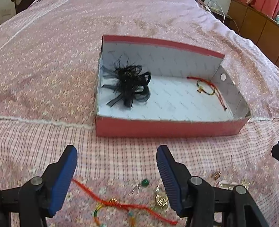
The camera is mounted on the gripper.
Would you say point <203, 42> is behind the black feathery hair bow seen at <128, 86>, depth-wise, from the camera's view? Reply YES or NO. YES.
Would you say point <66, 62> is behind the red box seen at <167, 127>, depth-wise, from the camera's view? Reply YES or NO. YES.
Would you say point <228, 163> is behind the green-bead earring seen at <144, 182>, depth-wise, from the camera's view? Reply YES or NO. YES.
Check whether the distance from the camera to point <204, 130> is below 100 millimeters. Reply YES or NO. NO.
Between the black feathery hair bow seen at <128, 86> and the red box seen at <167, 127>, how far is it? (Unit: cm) The straight-line distance between the red box seen at <167, 127> and the black feathery hair bow seen at <128, 86> is 10 centimeters.
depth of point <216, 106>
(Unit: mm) From the viewpoint of this photo, point <216, 106> is 317 millimeters away.
